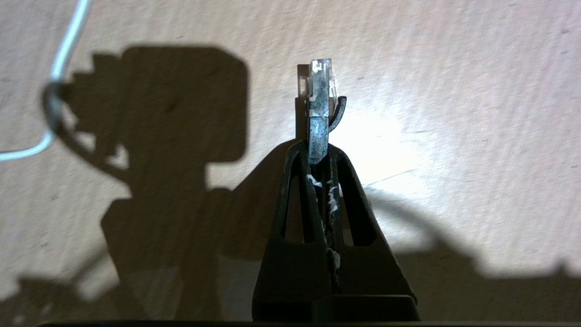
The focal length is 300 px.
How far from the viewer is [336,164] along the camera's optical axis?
11.1cm

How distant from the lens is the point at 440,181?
130 mm

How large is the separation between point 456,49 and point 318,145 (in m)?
0.070

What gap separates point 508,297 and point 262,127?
0.461ft

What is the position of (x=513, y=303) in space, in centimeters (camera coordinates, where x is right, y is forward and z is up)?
(10.6, 14.1, -6.7)

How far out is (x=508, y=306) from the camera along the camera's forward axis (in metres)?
0.141

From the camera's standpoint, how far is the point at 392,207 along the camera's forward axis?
0.130m

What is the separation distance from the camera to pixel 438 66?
0.122 meters

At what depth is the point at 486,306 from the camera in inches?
5.51

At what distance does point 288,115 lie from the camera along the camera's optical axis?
4.79 inches

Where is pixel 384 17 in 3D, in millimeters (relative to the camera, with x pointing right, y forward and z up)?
(37, 118, 57)

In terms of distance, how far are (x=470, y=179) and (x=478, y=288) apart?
0.053 metres

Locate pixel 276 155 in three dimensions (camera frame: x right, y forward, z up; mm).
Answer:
(-6, 124, 3)

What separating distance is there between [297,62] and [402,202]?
2.91 inches

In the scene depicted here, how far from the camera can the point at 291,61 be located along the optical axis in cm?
12.0

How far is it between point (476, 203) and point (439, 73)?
2.35 inches

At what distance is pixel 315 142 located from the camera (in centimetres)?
11.1
